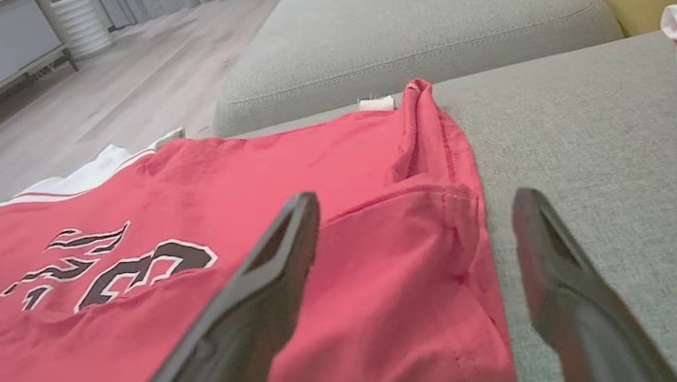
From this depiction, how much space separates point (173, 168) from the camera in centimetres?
35.9

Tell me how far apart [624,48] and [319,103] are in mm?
362

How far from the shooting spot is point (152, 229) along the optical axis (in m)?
0.309

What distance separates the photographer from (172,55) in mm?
2584

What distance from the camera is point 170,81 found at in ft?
7.075

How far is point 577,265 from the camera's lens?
8.1cm

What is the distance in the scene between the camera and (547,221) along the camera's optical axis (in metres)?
0.091

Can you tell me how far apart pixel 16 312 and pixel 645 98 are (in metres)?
0.361

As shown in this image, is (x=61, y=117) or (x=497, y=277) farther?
(x=61, y=117)

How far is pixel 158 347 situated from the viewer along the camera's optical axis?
219mm

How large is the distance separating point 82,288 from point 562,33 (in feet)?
1.764

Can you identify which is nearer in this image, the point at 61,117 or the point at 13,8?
the point at 61,117

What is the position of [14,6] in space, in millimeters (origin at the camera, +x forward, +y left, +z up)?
(2632, 1654, 950)

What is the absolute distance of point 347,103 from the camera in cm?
60.4

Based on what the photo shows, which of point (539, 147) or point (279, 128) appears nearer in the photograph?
point (539, 147)

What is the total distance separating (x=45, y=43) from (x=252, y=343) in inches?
127.85

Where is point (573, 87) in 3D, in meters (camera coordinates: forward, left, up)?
(0.302, -0.158, 0.070)

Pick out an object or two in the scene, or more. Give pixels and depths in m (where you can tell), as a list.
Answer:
- red jersey (271,167): 0.334 m
- pale wooden floor (125,81)
